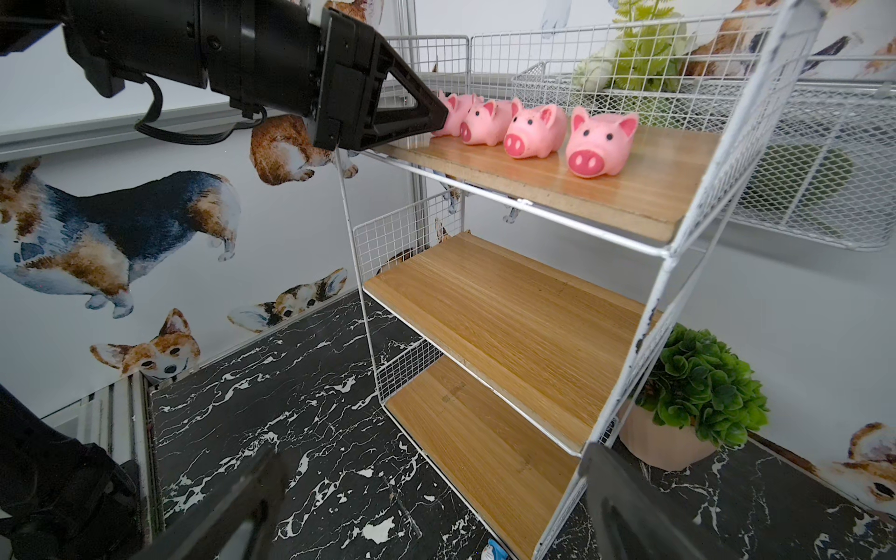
Prompt: For the pink pig at pixel [598, 148], what's the left/right correction for the gripper?
Options: right: 8.5 centimeters | left: 8.5 centimeters
Response: right: 8.5 centimeters

Prompt: Is the potted plant less than 30 centimeters from the gripper's fingertips?
Options: Yes | No
Response: No

Prompt: I'd like to know the vertical offset, gripper frame, from my fingers' line to the pink pig at pixel [598, 148].
Options: down: 7.4 centimeters | up: 7.4 centimeters
Response: up: 7.4 centimeters

Prompt: The pink pig at pixel [598, 148]: how far in front of the fingers, along the direction the hand points?
Options: 11.5 centimeters | 6.5 centimeters
Response: 11.5 centimeters

